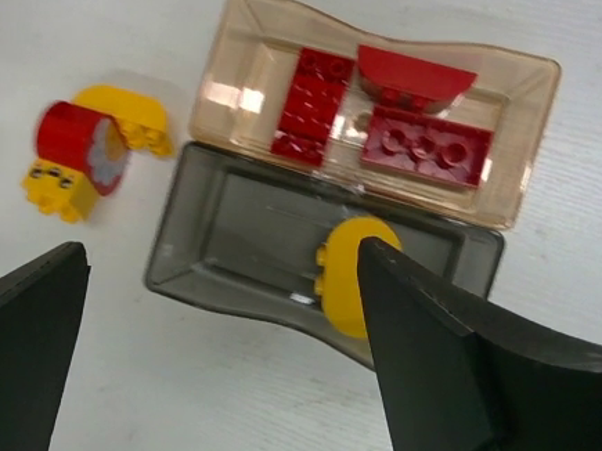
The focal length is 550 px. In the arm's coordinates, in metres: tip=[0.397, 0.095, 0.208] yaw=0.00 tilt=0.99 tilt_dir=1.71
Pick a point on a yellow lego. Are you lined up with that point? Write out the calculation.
Yellow lego: at (338, 288)
Where the gripper would land if lowered vertically: (297, 242)
Offset right in the image ≈ 0.025 m
Offset up in the image ≈ -0.024 m
Image right, in the arm's axes = (cos(yaw), sin(yaw)) = (cos(0.00), sin(0.00)) = (1.000, 0.000)
Image up, in the arm's axes = (-sin(yaw), cos(yaw)) = (0.000, 1.000)
Move = offset right × image right + offset up × image up = 0.025 × (1.000, 0.000) + (-0.024) × (0.000, 1.000) = (0.025, -0.024) m
Goal = tip + move = (0.397, 0.095) + (0.025, -0.024) = (0.422, 0.071) m
Distance to move = √(0.025² + (-0.024)²) = 0.035 m
Lined up (within 0.02 m)? 0.035 ≥ 0.02, so no
